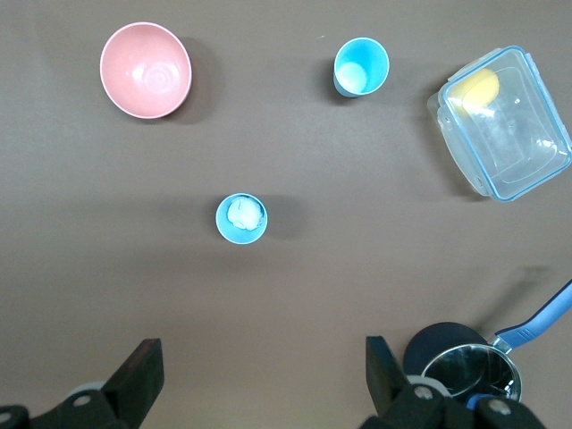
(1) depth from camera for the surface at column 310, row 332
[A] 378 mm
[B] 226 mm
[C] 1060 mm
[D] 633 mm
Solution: D
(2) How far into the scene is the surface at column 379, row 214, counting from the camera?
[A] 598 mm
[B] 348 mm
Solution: A
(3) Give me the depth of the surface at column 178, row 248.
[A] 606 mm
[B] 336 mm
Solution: A
